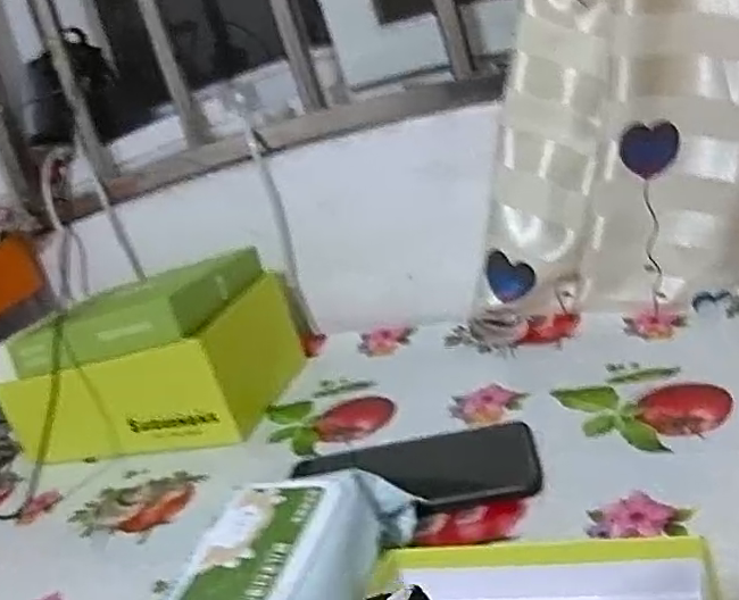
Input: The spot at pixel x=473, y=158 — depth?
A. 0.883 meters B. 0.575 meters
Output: B
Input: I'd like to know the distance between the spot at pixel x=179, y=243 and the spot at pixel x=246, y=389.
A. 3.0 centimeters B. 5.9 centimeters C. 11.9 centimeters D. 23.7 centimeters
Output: D
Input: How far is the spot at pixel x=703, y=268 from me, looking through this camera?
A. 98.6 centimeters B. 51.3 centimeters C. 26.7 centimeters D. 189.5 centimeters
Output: B
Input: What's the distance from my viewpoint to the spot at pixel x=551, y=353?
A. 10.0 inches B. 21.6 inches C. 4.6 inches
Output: B
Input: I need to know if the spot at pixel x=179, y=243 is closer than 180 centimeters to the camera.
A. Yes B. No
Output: A
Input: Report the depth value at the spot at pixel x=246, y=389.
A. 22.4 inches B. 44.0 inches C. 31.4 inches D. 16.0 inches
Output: A
